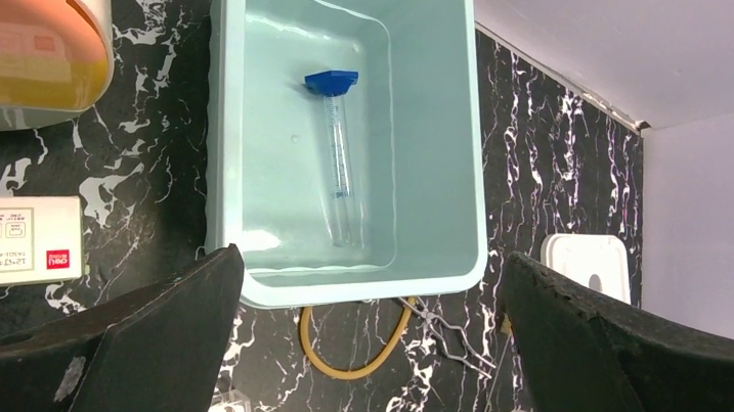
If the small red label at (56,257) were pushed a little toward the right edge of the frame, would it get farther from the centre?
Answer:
no
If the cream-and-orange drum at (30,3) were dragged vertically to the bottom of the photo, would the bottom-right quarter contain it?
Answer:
no
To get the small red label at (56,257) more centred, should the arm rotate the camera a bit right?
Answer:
no
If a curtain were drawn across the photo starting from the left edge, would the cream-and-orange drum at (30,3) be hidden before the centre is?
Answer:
yes
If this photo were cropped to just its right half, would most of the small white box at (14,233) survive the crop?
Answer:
no
